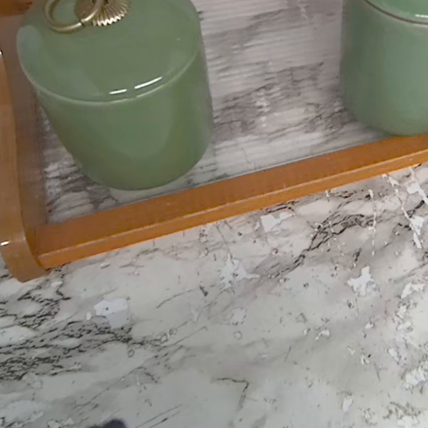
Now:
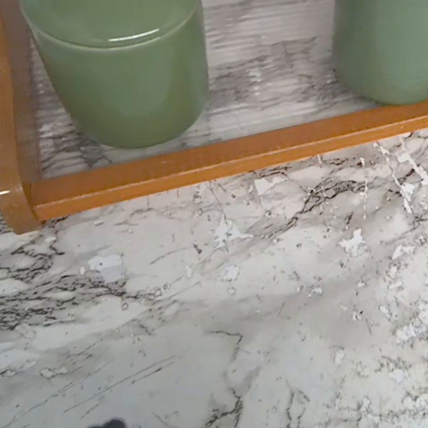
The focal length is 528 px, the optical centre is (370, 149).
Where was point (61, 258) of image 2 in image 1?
[67, 303]
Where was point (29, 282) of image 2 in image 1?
[36, 330]
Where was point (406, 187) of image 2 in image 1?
[415, 220]
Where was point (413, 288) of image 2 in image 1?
[422, 328]
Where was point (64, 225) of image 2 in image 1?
[70, 269]
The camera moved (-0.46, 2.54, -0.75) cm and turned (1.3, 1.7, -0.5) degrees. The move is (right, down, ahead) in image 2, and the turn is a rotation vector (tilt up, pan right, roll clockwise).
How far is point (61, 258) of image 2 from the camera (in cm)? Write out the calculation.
Same point in image 1: (67, 303)
Lens distortion: small, but non-square pixels can throw off triangulation
Depth by eye ≈ 26.2 cm
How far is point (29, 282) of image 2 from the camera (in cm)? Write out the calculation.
Same point in image 1: (36, 330)
Lens distortion: small, but non-square pixels can throw off triangulation
Depth by eye ≈ 25.3 cm
